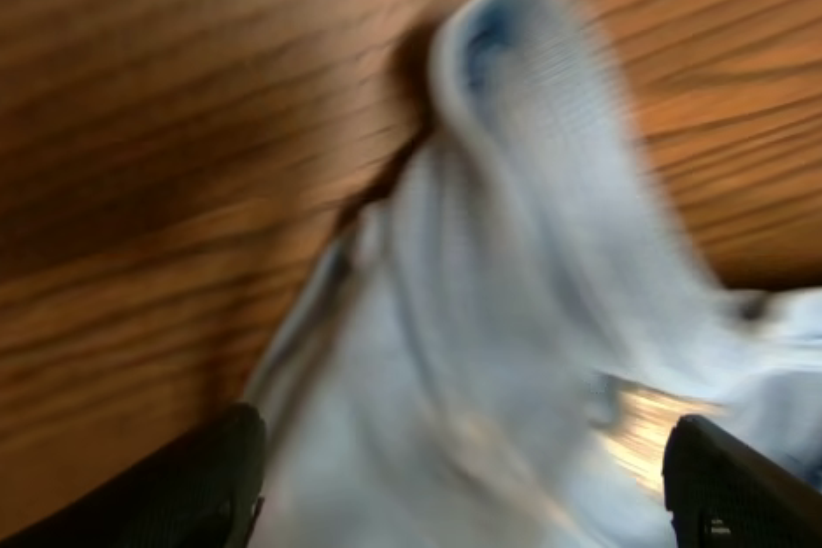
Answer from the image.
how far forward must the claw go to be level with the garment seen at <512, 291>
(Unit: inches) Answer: 2.3in
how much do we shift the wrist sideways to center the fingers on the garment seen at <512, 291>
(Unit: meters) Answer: right: 0.012m
